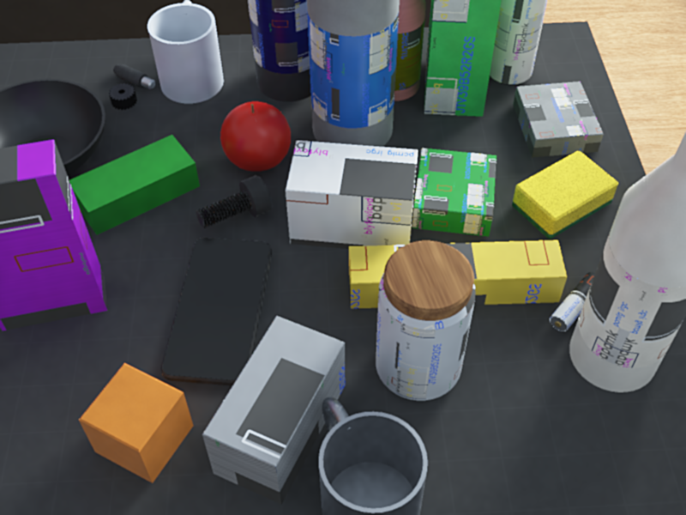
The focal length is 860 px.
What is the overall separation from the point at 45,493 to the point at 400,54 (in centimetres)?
55.8

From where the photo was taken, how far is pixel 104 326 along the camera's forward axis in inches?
30.88

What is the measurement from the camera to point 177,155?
0.873m

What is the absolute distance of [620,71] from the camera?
2439 millimetres

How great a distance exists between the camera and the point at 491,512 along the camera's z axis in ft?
2.205

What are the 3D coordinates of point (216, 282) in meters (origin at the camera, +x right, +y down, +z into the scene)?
(-0.118, 0.024, 0.804)

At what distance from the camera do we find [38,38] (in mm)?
1468

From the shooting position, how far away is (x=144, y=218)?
34.11 inches

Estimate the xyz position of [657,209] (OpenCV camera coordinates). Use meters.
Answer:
(0.215, -0.033, 0.589)

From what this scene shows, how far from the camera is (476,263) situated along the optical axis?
77.7 cm

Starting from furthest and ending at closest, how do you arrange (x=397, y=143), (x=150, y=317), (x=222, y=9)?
1. (x=222, y=9)
2. (x=397, y=143)
3. (x=150, y=317)

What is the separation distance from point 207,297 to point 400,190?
203mm

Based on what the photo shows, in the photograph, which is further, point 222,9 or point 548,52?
point 222,9

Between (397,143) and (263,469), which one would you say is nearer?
(263,469)

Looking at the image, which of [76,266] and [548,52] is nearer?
[76,266]

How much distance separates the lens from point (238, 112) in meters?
0.868

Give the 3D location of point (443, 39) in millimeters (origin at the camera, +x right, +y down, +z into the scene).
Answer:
(103, -223, 881)

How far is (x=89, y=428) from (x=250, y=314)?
0.593 ft

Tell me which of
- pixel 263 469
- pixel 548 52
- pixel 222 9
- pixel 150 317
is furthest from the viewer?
pixel 222 9

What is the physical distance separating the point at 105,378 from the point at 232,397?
15.3 centimetres

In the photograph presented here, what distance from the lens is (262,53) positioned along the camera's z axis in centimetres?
93.4

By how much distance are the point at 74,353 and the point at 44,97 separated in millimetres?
324

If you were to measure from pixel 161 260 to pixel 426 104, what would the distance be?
1.114ft
